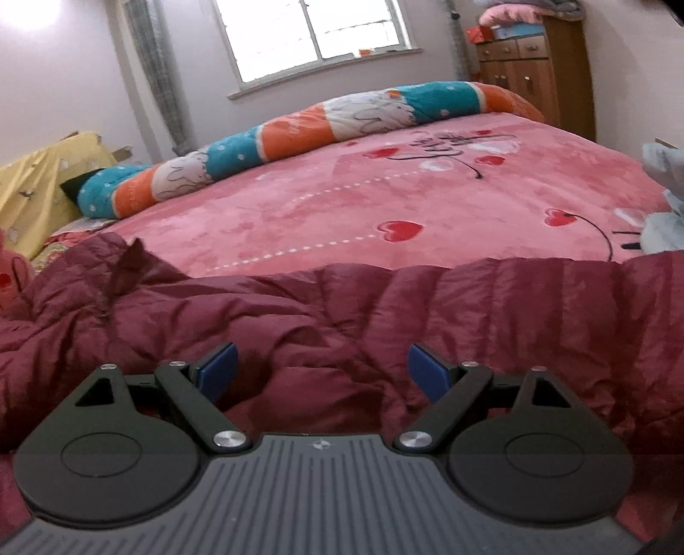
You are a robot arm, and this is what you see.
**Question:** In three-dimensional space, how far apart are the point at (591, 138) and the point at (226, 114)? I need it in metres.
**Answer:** 2.415

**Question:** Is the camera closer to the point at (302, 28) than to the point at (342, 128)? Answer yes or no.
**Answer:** no

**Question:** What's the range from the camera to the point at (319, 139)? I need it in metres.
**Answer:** 0.960

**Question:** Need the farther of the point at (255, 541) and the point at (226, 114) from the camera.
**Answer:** point at (226, 114)

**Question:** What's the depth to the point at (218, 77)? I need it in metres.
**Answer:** 1.929

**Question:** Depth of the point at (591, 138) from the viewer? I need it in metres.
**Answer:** 1.123

